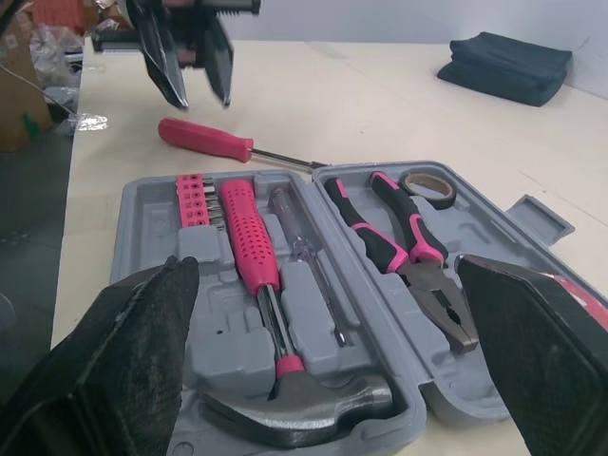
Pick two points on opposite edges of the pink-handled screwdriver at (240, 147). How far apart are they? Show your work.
Physical size ≈ 2.0 cm
Endpoints: (238, 159), (243, 137)
Apparent size = √((243 − 238)² + (159 − 137)²) = 23 px
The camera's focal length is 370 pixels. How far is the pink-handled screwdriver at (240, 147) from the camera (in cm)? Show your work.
Depth = focal length × physical size ÷ apparent size = 370 × 2.0 ÷ 23 = 32.2 cm
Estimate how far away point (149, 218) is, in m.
0.238
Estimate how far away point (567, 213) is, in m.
0.314
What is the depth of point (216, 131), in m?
0.325
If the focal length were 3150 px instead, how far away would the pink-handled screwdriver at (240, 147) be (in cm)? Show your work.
Depth = focal length × physical size ÷ apparent size = 3150 × 2.0 ÷ 23 = 273.9 cm
